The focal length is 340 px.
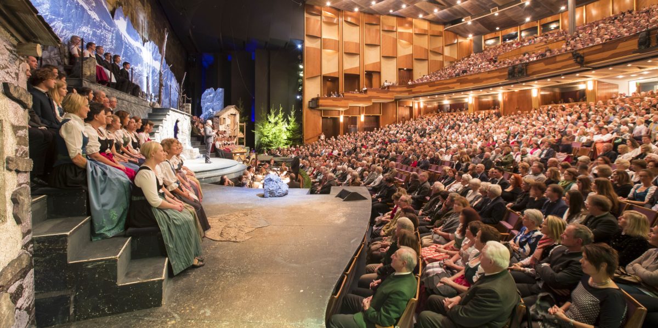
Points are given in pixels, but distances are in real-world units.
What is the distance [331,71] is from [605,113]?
14.4m

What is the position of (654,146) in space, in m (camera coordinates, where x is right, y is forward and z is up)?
(4.71, 4.99, 0.26)

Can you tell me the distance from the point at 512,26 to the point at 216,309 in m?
26.2

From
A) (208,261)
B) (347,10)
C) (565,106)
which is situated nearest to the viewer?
(208,261)

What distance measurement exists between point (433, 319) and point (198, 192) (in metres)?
2.95

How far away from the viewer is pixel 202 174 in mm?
6762

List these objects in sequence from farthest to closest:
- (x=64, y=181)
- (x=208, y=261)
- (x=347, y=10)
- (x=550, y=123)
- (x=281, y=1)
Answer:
(x=347, y=10) > (x=281, y=1) > (x=550, y=123) > (x=208, y=261) > (x=64, y=181)

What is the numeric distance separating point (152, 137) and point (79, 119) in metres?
5.28

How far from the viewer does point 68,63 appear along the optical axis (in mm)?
5719

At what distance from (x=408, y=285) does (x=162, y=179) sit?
199 centimetres

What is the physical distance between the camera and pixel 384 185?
253 inches

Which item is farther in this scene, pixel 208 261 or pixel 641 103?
pixel 641 103

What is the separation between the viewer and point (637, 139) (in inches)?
253

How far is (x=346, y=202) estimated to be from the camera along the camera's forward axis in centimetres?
502

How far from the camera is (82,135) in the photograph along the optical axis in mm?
2303

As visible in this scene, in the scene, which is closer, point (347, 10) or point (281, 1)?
point (281, 1)

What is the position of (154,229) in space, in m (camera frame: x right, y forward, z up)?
(-1.21, 2.39, -0.45)

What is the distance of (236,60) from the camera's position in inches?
770

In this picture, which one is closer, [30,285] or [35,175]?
[30,285]

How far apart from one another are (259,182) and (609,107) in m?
10.7

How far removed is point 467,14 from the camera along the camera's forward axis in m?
22.1

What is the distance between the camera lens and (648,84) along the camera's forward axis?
14.5 metres

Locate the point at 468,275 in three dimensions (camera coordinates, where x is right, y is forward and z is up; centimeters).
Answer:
(101, 250, -81)
